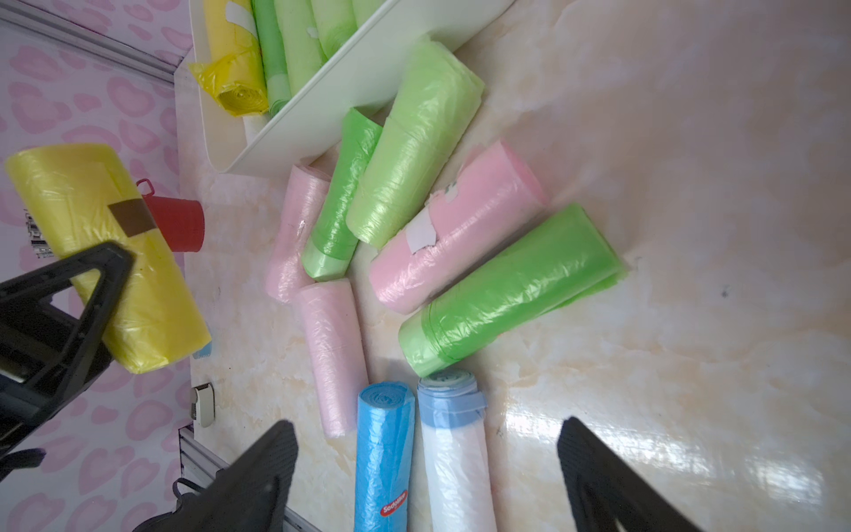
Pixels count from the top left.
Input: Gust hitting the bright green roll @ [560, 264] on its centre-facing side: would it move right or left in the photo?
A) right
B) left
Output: A)
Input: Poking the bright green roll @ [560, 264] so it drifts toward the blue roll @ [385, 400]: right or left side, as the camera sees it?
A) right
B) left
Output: A)
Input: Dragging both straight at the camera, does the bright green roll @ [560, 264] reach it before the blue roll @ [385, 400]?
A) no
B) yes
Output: B)
